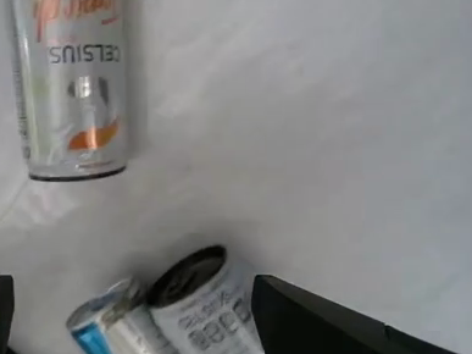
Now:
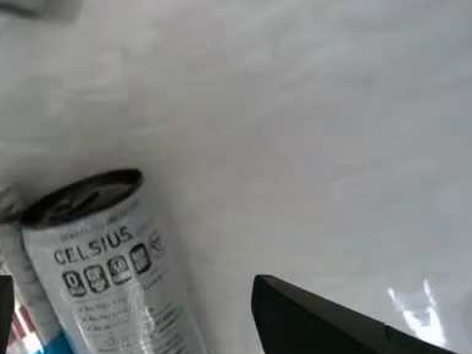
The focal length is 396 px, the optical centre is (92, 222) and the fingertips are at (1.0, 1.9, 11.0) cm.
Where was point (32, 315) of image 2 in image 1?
out of view
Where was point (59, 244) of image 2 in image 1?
[180, 314]
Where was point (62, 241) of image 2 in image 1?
[182, 311]
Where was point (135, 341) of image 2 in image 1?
out of view
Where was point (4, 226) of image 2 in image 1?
[134, 309]
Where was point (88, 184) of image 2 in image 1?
[187, 266]
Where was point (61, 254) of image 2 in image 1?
[184, 321]
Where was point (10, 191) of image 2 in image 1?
[134, 282]
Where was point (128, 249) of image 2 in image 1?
[231, 305]
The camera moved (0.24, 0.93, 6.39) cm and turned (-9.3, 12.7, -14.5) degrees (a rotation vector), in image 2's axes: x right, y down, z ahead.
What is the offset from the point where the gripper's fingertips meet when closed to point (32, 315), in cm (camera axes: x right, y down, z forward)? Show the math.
Same point in image 1: out of view, so can't triangulate
Depth by eye ~ 15.8 cm
Right of the camera = (x - centre x) * depth / focal length = (32 - 92) * 15.8 / 396 = -2.4 cm
Down from the camera = (y - centre y) * depth / focal length = (315 - 222) * 15.8 / 396 = 3.7 cm
From the fingertips = (right, down, depth) - fingertips = (-2.4, 3.7, 15.8) - (1.0, 1.9, 11.0) = (-3.4, 1.8, 4.8) cm
Between the fingers? no
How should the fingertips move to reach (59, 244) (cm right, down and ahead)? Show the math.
Same point in image 1: (180, 314)
Lens distortion: small
Without the rotation = (180, 314) rotated by (9.3, -12.7, 14.5) degrees = (74, 255)
Disparity in x = 74 - 59 = 15 px
Pixels from centre = 74 - 92 = -18 px
Depth = (focal length * move right - pixels from centre * move ahead) / disparity = (396 * 0.24 - (-18) * 6.39) / 15 = (95.04 - (-115.02)) / 15 = 210.06 / 15 = 14.0 cm
Right of the camera = (x - centre x) * depth / focal length = (59 - 92) * 14.0 / 396 = -1.2 cm
Down from the camera = (y - centre y) * depth / focal length = (244 - 222) * 14.0 / 396 = 0.8 cm
From the fingertips = (right, down, depth) - fingertips = (-1.2, 0.8, 14.0) - (1.0, 1.9, 11.0) = (-2.2, -1.1, 3.0) cm
Between the fingers? no
